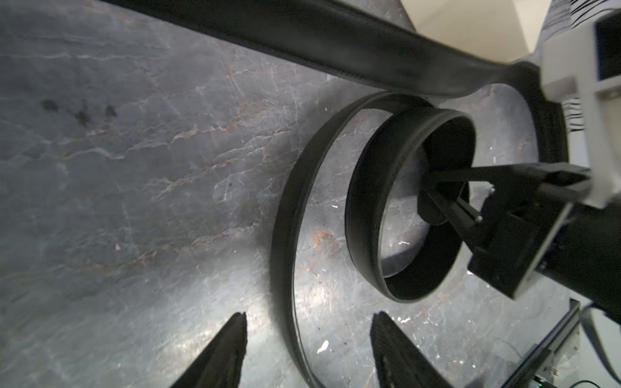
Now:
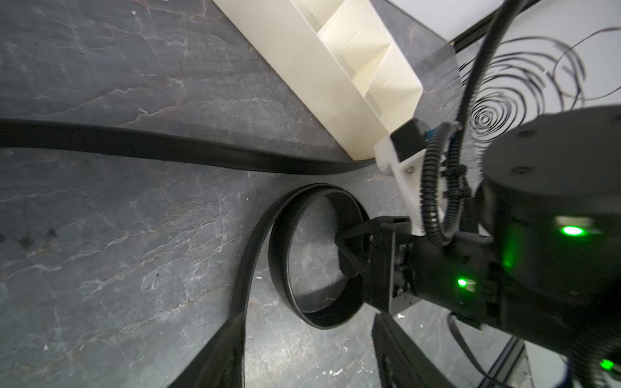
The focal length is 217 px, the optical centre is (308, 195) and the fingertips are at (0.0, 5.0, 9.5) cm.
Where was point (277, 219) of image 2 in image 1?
[368, 144]
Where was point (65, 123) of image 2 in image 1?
out of view
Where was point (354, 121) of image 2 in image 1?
[473, 18]
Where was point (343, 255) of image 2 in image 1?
[429, 199]
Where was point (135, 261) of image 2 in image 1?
[205, 163]
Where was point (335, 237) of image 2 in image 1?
[422, 175]
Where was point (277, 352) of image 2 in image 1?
[349, 290]
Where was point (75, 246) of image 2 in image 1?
[138, 132]
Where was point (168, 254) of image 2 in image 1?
[241, 161]
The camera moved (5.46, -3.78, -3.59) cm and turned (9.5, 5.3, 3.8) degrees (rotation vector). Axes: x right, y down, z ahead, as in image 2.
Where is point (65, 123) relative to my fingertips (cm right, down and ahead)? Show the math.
In image 1: out of view, so can't triangulate
Depth by eye ~ 13.6 cm
Right of the camera ~ -15.3 cm
Down from the camera ~ -4.2 cm
From the fingertips = (right, down, depth) - fingertips = (-15.3, -4.2, 13.6) - (0.0, 5.0, 9.5) = (-15.3, -9.2, 4.1) cm
Between the fingers? no
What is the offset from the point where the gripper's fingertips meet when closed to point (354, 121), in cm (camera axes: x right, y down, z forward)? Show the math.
In image 1: (473, 18)
Lens distortion: small
With the camera's turn undone = (473, 18) rotated by (-9.5, -5.3, -3.8) degrees = (419, 71)
Disparity in x = 419 - 354 = 65 px
Pixels from centre = 419 - 308 = 111 px
Depth = (focal length * move right - pixels from centre * move ahead) / disparity = (217 * 5.46 - 111 * (-3.59)) / 65 = (1184.82 - (-398.49)) / 65 = 1583.31 / 65 = 24.4 cm
Right of the camera ~ 5.2 cm
Down from the camera ~ -7.8 cm
From the fingertips = (right, down, depth) - fingertips = (5.2, -7.8, 24.4) - (0.0, 5.0, 9.5) = (5.2, -12.8, 14.9) cm
Between the fingers? no
